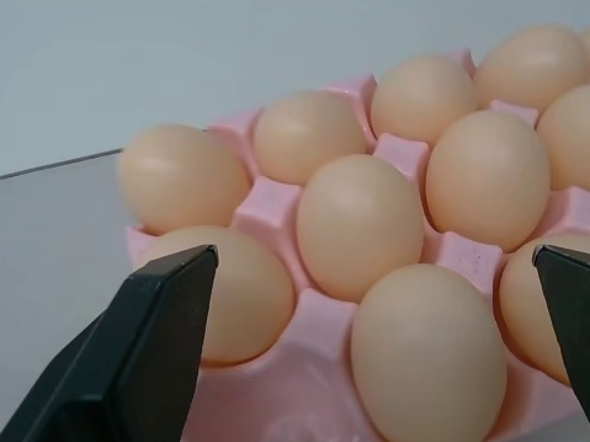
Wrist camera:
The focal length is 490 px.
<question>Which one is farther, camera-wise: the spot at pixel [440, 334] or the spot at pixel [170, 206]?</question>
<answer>That's the spot at pixel [170, 206].</answer>
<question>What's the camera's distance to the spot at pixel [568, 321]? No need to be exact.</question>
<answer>Roughly 87 millimeters from the viewpoint.</answer>
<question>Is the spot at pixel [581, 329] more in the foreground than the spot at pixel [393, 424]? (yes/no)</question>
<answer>yes</answer>
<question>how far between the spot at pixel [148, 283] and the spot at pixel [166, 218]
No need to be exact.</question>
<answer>It comes to 89 millimeters.</answer>
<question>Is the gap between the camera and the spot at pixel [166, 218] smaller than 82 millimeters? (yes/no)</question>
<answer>no</answer>
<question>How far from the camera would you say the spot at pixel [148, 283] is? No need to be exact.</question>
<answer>Approximately 77 millimeters.</answer>
